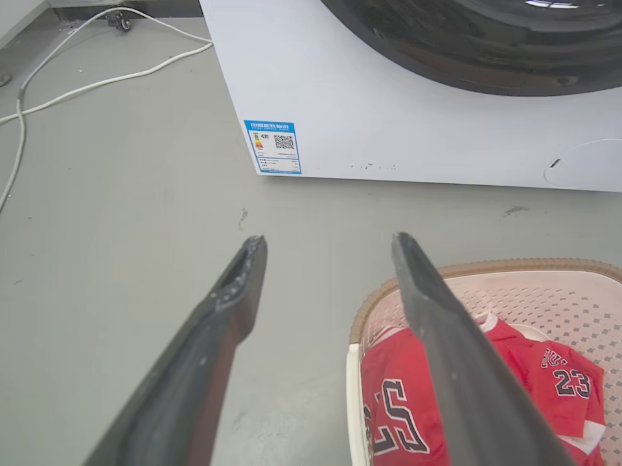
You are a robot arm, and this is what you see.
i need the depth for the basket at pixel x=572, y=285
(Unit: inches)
11.9 inches.
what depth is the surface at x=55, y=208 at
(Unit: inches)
23.2 inches.
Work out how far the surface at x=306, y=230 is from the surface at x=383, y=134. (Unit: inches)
7.6 inches.
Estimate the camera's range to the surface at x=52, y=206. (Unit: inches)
23.3 inches.
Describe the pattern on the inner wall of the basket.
Rows of small holes
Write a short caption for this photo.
A gripper reaches toward a laundry basket in front of a white appliance with a round dark door.
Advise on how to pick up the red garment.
Pinch a loose fold of the fabric and lift it slowly so it doesn't snag on the basket's rim.
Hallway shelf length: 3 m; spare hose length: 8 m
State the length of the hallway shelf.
The hallway shelf is 3 m long.
